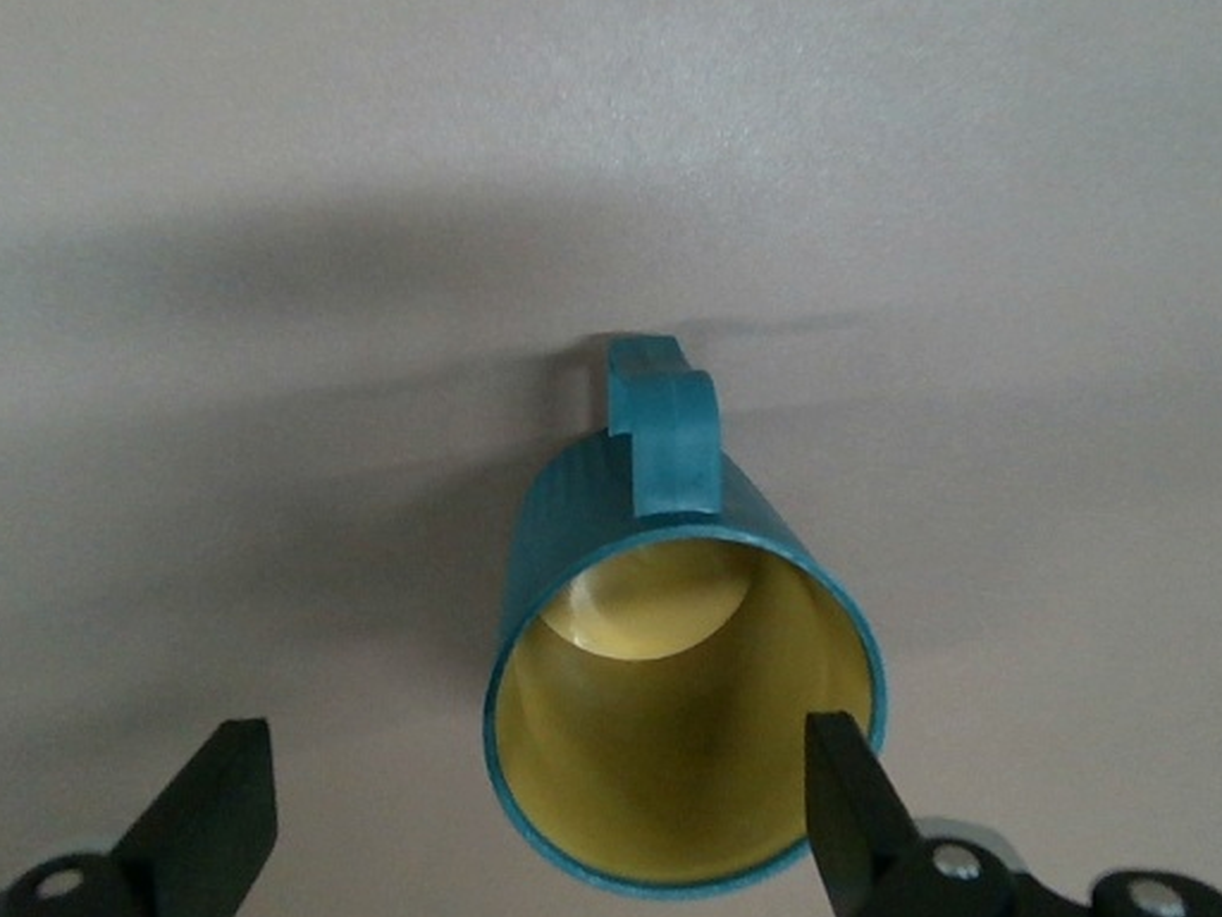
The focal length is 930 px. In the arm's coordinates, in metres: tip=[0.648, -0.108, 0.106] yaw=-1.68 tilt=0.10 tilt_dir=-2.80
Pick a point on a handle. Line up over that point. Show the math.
Handle: pixel (664, 407)
Going straight down, the gripper lands at: (547, 524)
Error right in the picture ≈ 0.024 m
Error up in the picture ≈ 0.052 m
Picture right, in the arm's axes = (cos(yaw), sin(yaw)) = (cos(-1.68), sin(-1.68)) = (-0.109, -0.994)
Picture up, in the arm's axes = (-sin(yaw), cos(yaw)) = (0.994, -0.109)
Move = error right * picture right + error up * picture up = 0.024 * (-0.109, -0.994) + 0.052 * (0.994, -0.109) = (0.049, -0.030) m
New position = tip + move = (0.648, -0.108) + (0.049, -0.030) = (0.697, -0.138) m
Distance to move = sqrt(0.049^2 + (-0.030)^2) = 0.057 m
Lined up before the move (within 0.02 m)? 0.057 >= 0.02, so no
